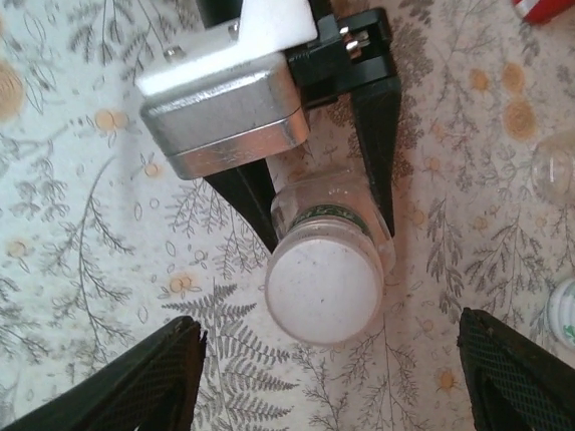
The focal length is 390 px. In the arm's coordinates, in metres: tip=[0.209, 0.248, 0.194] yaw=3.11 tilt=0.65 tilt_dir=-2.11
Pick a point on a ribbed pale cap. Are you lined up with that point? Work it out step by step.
Ribbed pale cap: pixel (322, 293)
Where the gripper would land if lowered straight down: (297, 309)
Error right in the picture ~ 0.007 m
Error up in the picture ~ 0.005 m
Picture right, in the arm's axes = (cos(yaw), sin(yaw)) = (cos(3.11), sin(3.11)) = (-1.000, 0.032)
Picture up, in the arm's axes = (-sin(yaw), cos(yaw)) = (-0.032, -1.000)
Move = error right * picture right + error up * picture up = 0.007 * (-1.000, 0.032) + 0.005 * (-0.032, -1.000) = (-0.007, -0.005) m
Goal = tip + move = (0.209, 0.248) + (-0.007, -0.005) = (0.202, 0.243) m
Distance to move = sqrt((-0.007)**2 + (-0.005)**2) = 0.009 m
Lined up (within 0.02 m)? 0.009 < 0.02, so yes
